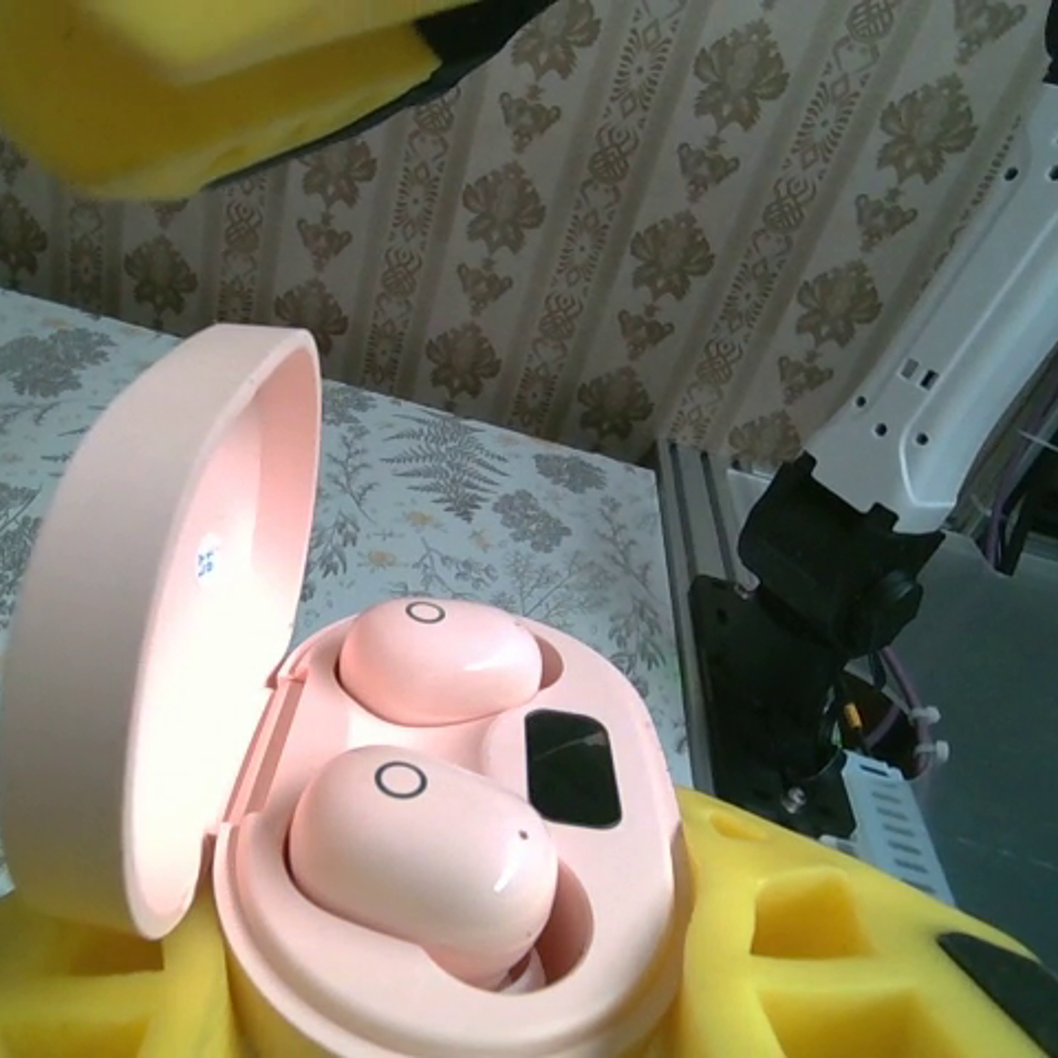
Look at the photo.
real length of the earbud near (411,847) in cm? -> Approx. 2.0 cm.
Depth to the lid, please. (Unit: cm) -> Approx. 6.2 cm.
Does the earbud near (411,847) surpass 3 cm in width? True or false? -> False.
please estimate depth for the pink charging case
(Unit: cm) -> Approx. 7.1 cm.
